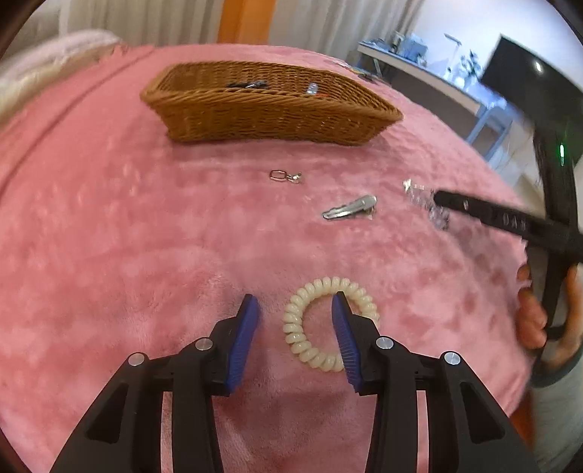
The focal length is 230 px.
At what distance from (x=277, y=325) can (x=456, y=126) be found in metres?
1.80

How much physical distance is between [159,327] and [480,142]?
6.448 ft

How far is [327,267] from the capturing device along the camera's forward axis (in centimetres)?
14.5

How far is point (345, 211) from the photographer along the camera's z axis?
182mm

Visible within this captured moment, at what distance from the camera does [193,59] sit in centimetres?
52.6

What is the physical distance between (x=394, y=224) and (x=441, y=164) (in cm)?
24.1

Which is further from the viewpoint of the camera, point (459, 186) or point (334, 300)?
point (459, 186)

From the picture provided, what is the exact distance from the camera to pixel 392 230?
18.2 centimetres

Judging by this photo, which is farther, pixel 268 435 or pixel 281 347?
pixel 281 347

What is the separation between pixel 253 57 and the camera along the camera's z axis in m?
0.61

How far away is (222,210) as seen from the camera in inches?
6.17

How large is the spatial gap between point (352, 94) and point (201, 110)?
0.792 ft

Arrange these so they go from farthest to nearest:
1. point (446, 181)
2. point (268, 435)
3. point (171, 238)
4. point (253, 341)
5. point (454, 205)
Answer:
point (446, 181) > point (454, 205) > point (171, 238) > point (253, 341) > point (268, 435)

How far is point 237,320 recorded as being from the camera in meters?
0.09

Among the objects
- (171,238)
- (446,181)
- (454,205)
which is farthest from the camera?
(446,181)

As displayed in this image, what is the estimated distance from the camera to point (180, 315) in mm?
106

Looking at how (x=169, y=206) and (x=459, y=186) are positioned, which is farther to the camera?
(x=459, y=186)

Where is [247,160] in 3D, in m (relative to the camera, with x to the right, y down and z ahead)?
(-0.040, -0.069, 0.201)

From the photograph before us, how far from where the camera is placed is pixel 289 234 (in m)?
0.16

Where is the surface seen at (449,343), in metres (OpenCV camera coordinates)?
(0.111, 0.075, 0.123)

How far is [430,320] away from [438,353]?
25mm

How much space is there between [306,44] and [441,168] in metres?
1.96

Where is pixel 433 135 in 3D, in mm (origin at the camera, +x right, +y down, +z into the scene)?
(331, -240, 435)
